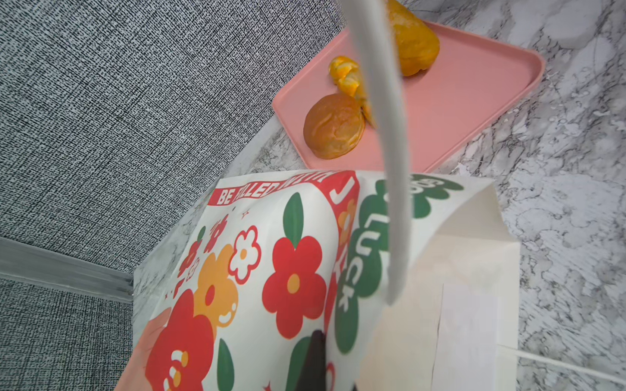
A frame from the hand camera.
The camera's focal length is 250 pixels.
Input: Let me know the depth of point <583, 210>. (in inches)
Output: 7.3
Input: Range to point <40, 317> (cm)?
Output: 43.7
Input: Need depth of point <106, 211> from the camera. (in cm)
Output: 51.5
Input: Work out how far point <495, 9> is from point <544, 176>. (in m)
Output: 0.255
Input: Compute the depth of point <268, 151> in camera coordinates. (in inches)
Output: 18.8
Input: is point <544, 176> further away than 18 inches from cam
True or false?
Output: False.
